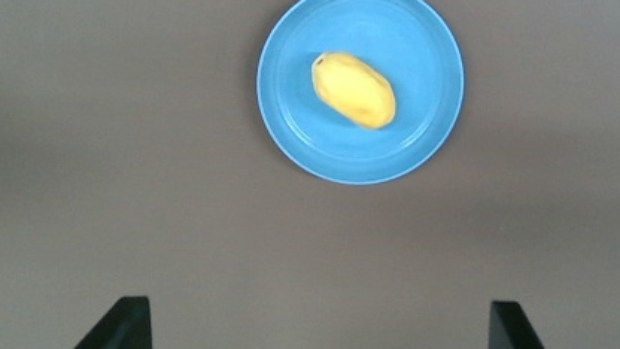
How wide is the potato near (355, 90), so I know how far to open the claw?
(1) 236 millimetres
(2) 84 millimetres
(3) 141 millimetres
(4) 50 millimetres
4
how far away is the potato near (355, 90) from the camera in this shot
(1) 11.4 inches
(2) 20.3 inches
2
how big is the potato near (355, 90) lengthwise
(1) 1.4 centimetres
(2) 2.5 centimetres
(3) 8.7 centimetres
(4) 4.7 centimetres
3
